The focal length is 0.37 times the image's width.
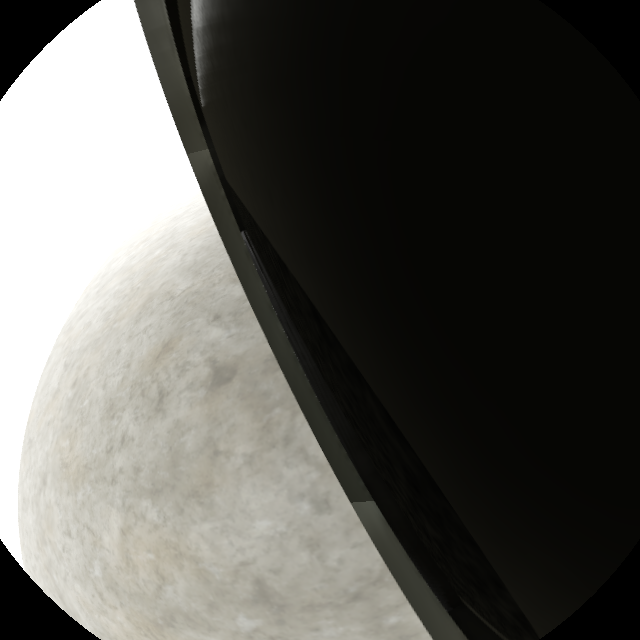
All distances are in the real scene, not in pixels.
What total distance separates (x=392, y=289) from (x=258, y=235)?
6.878 feet

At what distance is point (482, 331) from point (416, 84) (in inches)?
8.13

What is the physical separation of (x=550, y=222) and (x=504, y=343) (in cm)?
10.5

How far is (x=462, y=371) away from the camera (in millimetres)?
217

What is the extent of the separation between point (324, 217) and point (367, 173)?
0.186m

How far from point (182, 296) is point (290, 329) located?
107.72 inches

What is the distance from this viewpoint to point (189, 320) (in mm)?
3529

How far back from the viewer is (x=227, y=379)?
2.581 m

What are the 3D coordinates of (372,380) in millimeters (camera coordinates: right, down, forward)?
(138, 159, 591)

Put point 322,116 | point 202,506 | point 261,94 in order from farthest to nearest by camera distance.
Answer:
point 202,506, point 261,94, point 322,116

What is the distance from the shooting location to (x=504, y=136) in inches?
2.85

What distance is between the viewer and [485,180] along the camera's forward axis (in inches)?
4.09

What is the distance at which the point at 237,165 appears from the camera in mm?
1290

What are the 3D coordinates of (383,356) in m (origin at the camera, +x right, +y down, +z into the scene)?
(0.123, 0.071, 0.438)

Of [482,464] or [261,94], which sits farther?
[261,94]

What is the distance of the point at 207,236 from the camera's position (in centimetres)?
621.7

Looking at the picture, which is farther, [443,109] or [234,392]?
[234,392]

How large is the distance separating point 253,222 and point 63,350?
8.352 meters

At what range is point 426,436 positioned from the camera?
383 mm

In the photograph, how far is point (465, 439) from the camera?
0.250m

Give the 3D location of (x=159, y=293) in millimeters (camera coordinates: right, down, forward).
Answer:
(-3722, -614, 4515)

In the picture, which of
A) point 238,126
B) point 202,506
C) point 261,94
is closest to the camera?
point 261,94

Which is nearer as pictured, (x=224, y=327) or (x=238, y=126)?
(x=238, y=126)
